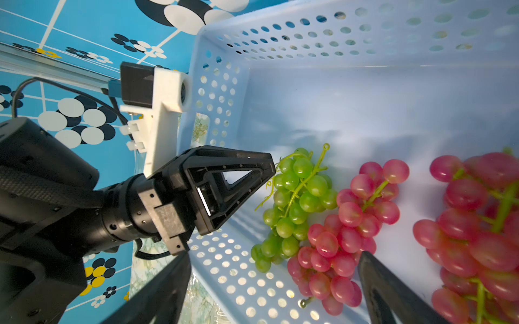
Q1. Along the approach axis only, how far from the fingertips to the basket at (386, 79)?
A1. About 11.5 cm.

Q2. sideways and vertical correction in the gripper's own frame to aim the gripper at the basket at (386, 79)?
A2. 10.4 cm to the right / 7.5 cm up.

